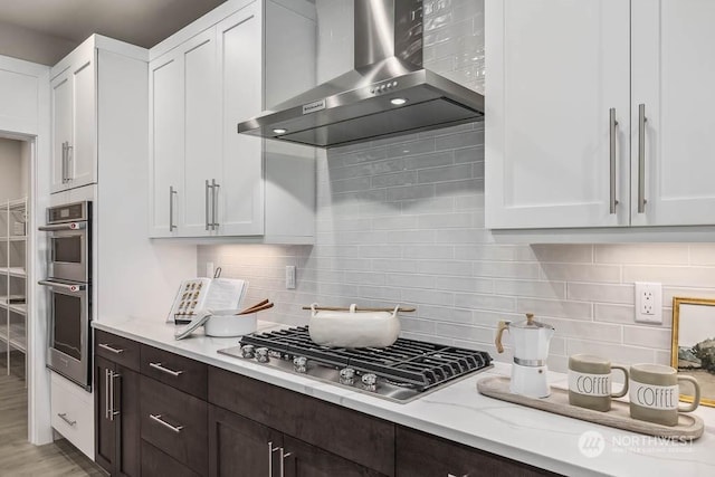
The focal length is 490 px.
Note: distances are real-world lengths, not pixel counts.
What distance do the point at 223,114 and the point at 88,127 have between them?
1.01 metres

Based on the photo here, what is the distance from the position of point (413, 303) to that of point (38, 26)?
3.21 meters

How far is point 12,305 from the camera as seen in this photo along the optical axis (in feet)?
15.3

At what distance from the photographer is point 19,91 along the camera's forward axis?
318 centimetres

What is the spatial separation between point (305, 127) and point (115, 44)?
5.32 ft

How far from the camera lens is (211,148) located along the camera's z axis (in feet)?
8.32

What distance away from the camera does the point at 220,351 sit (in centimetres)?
201

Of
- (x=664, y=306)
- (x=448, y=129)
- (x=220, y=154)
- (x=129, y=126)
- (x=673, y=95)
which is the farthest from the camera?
(x=129, y=126)

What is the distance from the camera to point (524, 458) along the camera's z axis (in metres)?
1.08

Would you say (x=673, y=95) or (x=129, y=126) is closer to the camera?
(x=673, y=95)

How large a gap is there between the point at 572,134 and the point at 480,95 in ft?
1.51

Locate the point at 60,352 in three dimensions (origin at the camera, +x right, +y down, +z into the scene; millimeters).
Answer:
(-1877, 721, 3125)

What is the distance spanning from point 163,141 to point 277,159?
947mm

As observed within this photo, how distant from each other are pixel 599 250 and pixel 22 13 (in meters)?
3.64

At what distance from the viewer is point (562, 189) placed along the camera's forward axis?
1329 mm

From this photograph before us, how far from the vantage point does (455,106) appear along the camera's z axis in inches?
67.4

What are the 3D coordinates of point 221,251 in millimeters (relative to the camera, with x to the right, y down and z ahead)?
(-850, 84, 3092)

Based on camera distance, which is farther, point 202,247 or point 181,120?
point 202,247

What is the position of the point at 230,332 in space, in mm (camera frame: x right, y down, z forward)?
(-604, 447, 2354)

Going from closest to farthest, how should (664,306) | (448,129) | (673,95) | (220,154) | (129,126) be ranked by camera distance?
1. (673,95)
2. (664,306)
3. (448,129)
4. (220,154)
5. (129,126)

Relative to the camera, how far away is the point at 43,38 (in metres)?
3.48

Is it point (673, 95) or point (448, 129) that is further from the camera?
point (448, 129)

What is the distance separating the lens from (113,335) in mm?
2631
